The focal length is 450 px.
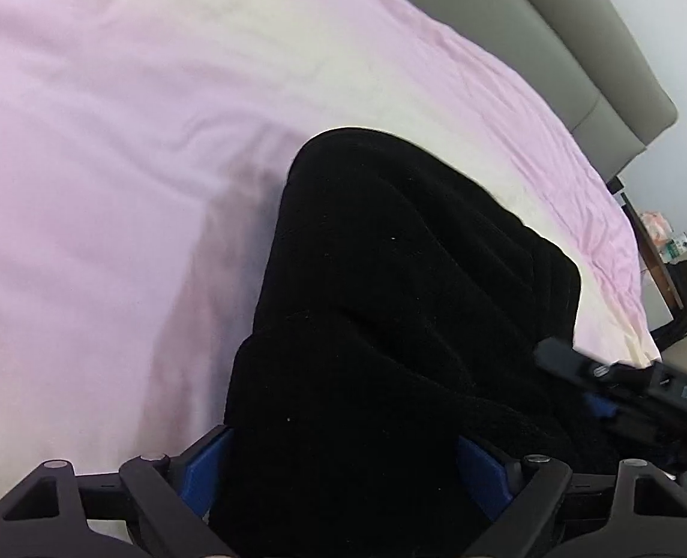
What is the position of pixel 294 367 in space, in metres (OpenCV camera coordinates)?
(-0.017, 0.029, 0.148)

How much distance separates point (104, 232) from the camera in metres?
0.17

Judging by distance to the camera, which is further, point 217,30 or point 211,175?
point 217,30

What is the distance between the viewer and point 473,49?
0.73 m

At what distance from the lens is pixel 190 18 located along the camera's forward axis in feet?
0.91

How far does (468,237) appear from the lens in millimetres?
215

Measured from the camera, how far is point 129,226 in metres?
0.18

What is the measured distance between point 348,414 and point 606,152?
1.42 metres

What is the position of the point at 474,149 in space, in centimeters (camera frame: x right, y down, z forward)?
(17.1, -17.5, 56.0)

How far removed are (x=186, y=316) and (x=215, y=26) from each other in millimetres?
242

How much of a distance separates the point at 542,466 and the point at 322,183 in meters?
0.16

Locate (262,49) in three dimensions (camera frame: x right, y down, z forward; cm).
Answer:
(-6.4, -18.6, 32.2)

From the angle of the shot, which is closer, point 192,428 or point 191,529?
point 191,529

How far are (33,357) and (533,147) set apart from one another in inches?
32.90

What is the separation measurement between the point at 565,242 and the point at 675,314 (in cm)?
129.5

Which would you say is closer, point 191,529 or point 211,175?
point 191,529

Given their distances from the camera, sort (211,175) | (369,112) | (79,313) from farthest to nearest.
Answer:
(369,112) → (211,175) → (79,313)

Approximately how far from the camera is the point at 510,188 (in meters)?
0.59

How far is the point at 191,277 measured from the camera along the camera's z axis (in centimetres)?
18.8

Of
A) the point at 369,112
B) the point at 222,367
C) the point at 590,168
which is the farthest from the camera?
the point at 590,168

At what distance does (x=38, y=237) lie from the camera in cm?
14.5

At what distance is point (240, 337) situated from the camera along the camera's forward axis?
19.1 centimetres
